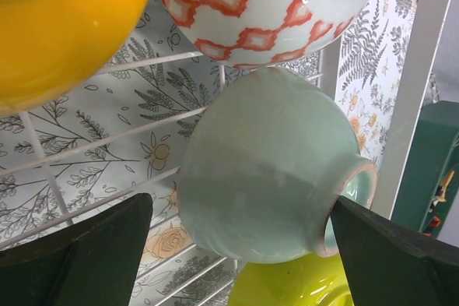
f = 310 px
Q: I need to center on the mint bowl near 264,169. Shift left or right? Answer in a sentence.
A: In this image, the mint bowl near 264,169 sits on the gripper's right.
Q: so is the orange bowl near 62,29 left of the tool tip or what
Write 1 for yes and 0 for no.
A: 1
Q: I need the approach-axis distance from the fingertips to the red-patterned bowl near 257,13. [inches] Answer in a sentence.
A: For the fingertips to be even with the red-patterned bowl near 257,13, the arm must advance 1.0 in.
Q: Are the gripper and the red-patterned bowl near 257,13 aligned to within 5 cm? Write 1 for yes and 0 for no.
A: 0
